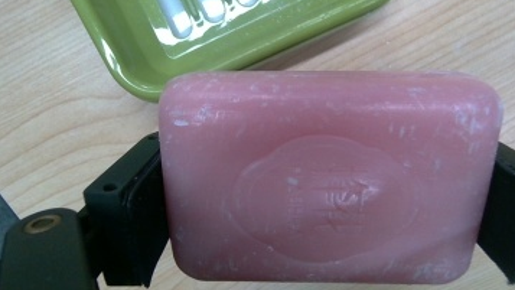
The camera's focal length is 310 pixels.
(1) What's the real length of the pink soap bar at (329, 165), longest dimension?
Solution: 2.8 inches
